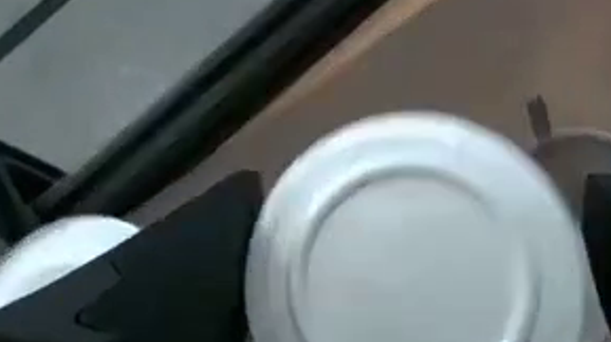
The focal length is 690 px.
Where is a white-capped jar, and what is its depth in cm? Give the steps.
Position in the image: (402, 269)
Endpoints: (246, 285), (590, 285)
Span in the image = 590 − 246 = 344 px
True span ≈ 4.5 cm
Depth = focal length × true span / span in the image = 690 × 4.5 / 344 = 9.0 cm
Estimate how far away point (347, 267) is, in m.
0.088
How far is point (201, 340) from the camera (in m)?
0.079
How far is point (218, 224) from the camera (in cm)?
8.5
